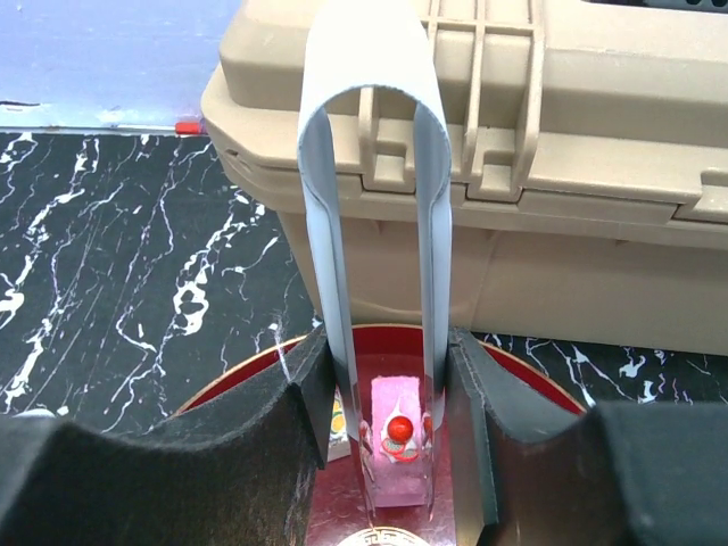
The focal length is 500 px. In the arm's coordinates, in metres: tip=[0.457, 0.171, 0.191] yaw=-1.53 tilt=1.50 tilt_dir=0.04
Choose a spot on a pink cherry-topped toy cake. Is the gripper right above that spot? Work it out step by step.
Pink cherry-topped toy cake: at (397, 437)
Spot straight below the gripper: (390, 336)
Gap right in the image ≈ 0.000 m
Gap up in the image ≈ 0.011 m (as if seen from straight overhead; perspective puts the point's pixel below the landing spot)
Image right, in the arm's axes = (cos(yaw), sin(yaw)) = (cos(-1.53), sin(-1.53)) = (0.041, -0.999)
Image up, in the arm's axes = (-sin(yaw), cos(yaw)) = (0.999, 0.041)
Move = gap right × image right + gap up × image up = 0.000 × (0.041, -0.999) + 0.011 × (0.999, 0.041) = (0.011, 0.000) m
New position = tip + move = (0.457, 0.171) + (0.011, 0.000) = (0.468, 0.171) m
Length of the move = √(0.011² + 0.000²) = 0.011 m
Lined up (within 0.02 m)? 0.011 < 0.02, so yes
